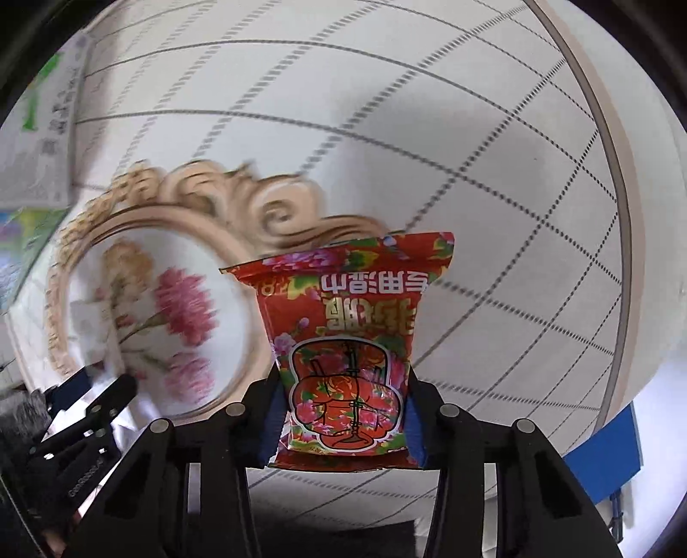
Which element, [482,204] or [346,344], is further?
[482,204]

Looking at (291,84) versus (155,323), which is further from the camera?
(155,323)

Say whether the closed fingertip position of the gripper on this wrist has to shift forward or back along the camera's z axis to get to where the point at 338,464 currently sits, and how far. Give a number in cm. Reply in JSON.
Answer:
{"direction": "back", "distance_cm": 3.4}

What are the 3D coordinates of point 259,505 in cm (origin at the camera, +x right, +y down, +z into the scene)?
(-8.4, 22.3, 19.7)

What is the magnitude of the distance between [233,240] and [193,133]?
80mm

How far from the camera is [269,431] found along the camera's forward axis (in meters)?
0.07

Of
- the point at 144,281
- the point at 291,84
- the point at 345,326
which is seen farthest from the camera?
the point at 144,281

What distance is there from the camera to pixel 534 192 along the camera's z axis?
12.7cm

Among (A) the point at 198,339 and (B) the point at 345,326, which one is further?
(A) the point at 198,339

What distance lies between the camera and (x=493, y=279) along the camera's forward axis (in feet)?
0.47

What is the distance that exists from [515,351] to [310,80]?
0.22 m

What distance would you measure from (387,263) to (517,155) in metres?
0.13

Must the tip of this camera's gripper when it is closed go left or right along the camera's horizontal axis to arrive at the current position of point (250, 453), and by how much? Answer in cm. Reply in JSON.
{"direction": "left", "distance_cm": 2.7}

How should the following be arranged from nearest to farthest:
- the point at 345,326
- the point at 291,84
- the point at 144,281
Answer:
1. the point at 345,326
2. the point at 291,84
3. the point at 144,281

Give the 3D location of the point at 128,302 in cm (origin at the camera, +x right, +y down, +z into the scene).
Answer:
(-15.7, 0.9, 14.9)

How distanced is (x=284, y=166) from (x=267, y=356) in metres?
0.11

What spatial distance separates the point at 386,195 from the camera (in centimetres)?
13.4

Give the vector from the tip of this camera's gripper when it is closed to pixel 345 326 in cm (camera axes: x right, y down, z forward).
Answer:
(0.1, -2.5, -4.2)

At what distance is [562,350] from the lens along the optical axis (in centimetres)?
15.1

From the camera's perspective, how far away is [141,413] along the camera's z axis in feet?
0.53

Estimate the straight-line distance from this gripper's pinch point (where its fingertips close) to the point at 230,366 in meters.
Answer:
0.08

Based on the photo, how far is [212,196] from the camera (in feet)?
0.45

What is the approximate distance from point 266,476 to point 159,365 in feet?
0.43

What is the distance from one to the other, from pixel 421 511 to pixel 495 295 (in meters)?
0.23

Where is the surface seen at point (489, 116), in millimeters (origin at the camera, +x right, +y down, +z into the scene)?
(93, -109, 119)

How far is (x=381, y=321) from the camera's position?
8.6 cm

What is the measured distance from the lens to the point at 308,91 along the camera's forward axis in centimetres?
12.1
